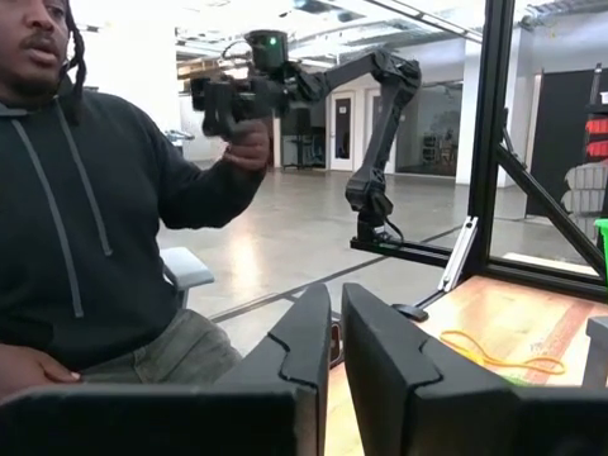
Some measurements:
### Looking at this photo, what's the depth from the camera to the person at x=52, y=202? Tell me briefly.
I'd say 510 mm.

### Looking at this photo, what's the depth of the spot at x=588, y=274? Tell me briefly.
I'd say 683 mm.

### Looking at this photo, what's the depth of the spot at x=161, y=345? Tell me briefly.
I'd say 627 mm.

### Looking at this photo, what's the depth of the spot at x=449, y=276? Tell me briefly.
I'd say 711 mm.

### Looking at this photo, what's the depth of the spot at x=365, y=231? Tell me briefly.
I'd say 959 mm.

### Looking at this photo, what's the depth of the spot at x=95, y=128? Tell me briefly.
I'd say 567 mm.

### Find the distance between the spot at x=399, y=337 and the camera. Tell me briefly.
The spot at x=399, y=337 sits about 72 mm away.

